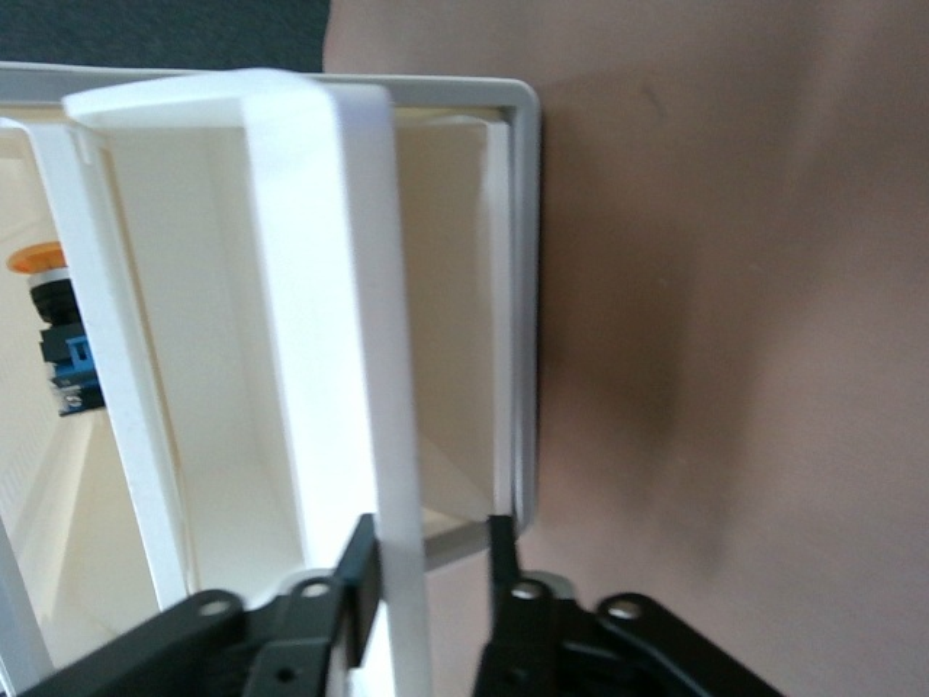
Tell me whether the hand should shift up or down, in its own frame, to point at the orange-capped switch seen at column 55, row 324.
up
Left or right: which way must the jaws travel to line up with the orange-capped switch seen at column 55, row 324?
left
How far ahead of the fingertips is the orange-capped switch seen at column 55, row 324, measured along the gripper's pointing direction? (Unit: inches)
4.1
